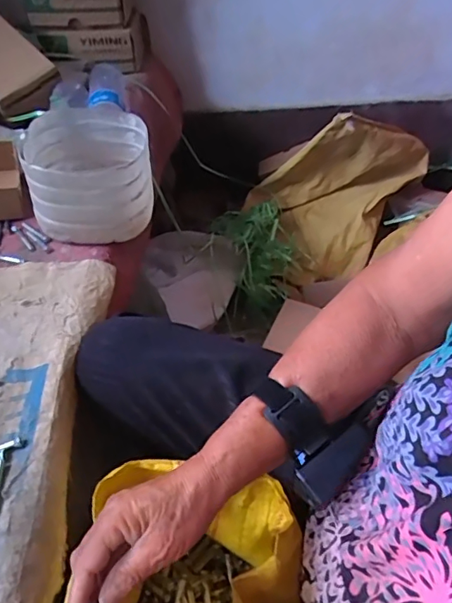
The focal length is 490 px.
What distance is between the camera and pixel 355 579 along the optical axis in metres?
0.338

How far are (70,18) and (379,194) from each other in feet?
2.538

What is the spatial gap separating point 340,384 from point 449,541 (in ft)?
0.480

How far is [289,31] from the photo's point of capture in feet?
3.916

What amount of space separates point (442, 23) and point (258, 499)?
1170mm

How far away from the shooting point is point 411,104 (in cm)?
122.4

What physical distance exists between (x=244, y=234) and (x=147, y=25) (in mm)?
483

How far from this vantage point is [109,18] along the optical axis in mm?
979

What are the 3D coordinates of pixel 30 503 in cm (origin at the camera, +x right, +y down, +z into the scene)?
(-17.0, 17.5, 42.1)

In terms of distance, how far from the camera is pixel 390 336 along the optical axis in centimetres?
40.0

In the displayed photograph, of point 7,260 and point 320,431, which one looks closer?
point 320,431

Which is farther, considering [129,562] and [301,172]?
[301,172]

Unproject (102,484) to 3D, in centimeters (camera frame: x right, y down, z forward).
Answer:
(-10.8, 16.0, 42.5)

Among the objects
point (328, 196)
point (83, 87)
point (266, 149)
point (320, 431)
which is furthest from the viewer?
point (266, 149)

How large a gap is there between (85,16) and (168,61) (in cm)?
20.3

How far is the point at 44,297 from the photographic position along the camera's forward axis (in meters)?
0.602

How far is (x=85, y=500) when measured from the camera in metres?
0.508

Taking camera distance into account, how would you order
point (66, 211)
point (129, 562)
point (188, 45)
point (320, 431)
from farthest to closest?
point (188, 45)
point (66, 211)
point (320, 431)
point (129, 562)

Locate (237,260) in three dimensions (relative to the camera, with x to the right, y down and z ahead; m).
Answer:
(0.026, -0.096, 1.142)

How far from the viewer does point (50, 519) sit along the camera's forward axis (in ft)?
1.397

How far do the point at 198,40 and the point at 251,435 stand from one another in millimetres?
1041

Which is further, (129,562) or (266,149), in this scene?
(266,149)

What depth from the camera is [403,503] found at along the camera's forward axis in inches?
12.57
